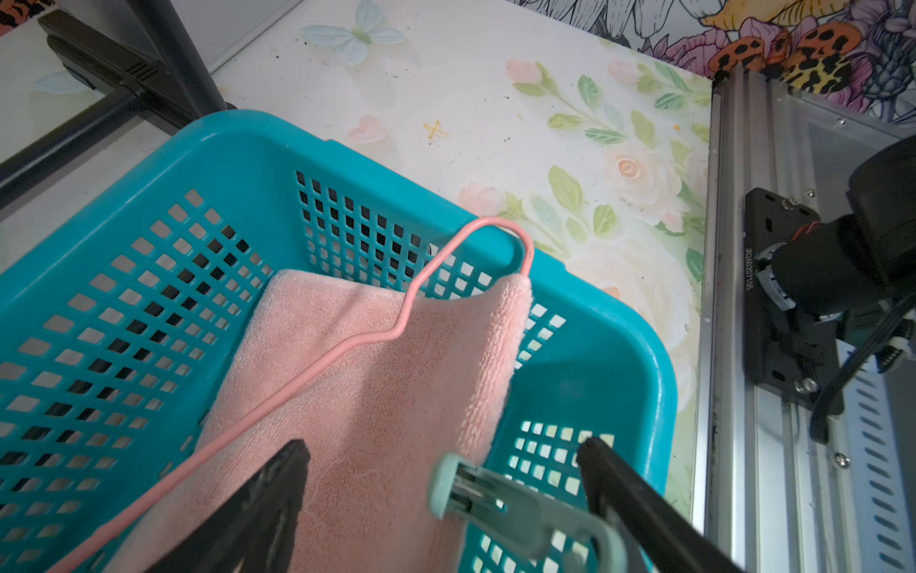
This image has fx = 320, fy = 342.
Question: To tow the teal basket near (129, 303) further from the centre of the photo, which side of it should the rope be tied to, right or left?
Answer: left

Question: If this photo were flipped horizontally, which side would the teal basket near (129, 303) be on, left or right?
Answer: right

